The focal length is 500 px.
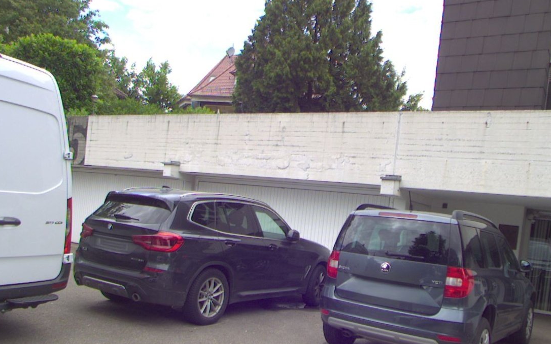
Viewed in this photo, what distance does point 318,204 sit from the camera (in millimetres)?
10510

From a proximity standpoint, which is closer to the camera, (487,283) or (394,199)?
(487,283)

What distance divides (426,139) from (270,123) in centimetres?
334

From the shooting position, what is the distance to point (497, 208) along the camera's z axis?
398 inches

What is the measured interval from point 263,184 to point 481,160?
189 inches

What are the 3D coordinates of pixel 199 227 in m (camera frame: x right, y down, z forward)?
(-0.94, 0.66, 6.16)

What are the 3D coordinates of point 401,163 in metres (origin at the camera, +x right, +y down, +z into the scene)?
(2.26, -0.14, 9.02)

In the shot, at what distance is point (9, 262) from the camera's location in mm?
4613

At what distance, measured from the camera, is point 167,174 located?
38.5ft

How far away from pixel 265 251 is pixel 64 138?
316cm

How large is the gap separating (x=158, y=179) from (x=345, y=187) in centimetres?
530

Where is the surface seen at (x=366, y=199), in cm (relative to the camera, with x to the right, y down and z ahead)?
(181, 54, 994)

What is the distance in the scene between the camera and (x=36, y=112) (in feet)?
16.3

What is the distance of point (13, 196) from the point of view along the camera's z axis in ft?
15.3

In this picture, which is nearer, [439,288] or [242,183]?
[439,288]

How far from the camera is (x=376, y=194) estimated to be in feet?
32.3

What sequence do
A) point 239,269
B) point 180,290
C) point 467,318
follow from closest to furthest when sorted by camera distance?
point 467,318
point 180,290
point 239,269

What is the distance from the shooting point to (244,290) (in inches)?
269

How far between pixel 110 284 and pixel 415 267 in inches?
139

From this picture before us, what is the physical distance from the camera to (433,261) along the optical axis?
471 cm

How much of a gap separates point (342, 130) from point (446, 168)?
2136 millimetres

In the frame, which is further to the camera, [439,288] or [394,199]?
[394,199]

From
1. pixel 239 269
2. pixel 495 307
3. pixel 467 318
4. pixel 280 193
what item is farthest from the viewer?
pixel 280 193
